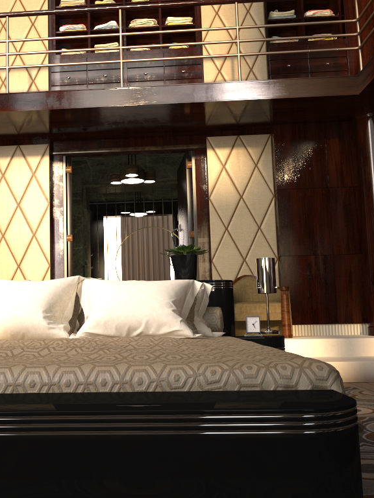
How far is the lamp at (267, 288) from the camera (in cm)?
294.2
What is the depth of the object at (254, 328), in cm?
281.0
